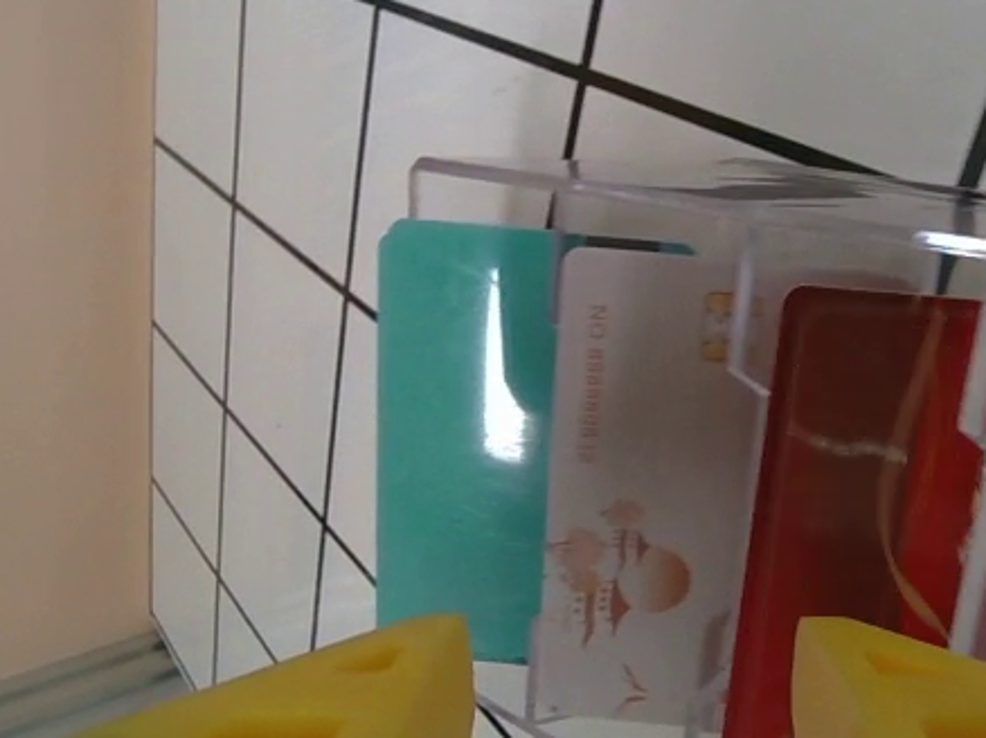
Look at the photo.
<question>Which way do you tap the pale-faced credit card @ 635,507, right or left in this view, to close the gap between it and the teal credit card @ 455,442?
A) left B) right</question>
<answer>A</answer>
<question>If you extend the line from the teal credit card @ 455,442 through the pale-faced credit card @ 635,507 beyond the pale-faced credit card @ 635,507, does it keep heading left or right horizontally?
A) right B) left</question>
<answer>A</answer>
